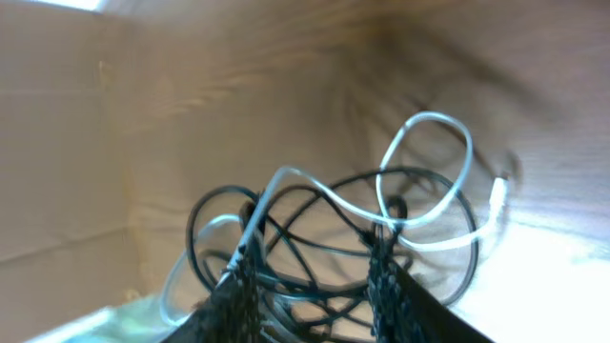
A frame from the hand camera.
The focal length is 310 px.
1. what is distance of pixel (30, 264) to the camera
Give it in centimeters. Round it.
73 cm
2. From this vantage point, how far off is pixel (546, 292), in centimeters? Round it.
22 cm
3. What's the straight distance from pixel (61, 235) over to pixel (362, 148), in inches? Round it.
33 in
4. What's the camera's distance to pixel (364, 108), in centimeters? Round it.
30 cm
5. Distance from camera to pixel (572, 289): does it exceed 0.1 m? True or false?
true
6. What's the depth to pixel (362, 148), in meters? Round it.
0.31 m
